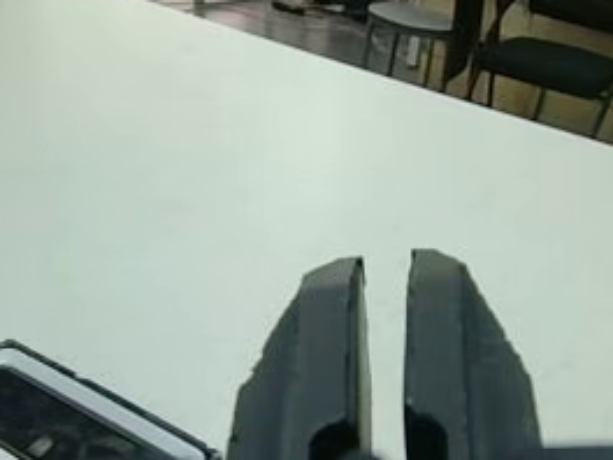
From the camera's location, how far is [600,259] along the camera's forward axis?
426mm

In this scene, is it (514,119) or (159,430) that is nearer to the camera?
(159,430)

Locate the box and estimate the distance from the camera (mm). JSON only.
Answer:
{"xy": [42, 433], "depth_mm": 240}

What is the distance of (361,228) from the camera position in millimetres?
436

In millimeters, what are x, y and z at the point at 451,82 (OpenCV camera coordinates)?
(506, -511, 2419)

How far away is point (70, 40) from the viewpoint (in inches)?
28.61

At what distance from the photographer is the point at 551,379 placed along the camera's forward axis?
317 millimetres

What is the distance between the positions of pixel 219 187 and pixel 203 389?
7.92 inches

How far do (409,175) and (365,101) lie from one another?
16.3 cm

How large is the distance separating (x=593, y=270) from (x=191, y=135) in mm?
310

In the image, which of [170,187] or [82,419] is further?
[170,187]

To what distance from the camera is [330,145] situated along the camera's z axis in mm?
552

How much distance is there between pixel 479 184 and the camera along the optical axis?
51.6cm

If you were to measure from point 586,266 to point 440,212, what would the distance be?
0.104 metres

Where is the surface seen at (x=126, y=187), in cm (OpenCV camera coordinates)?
(-11.4, -2.6, 46.0)

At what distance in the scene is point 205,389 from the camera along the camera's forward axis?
29.6cm

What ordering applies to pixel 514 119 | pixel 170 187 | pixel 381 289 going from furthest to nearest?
pixel 514 119, pixel 170 187, pixel 381 289

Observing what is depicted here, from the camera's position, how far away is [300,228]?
16.92 inches
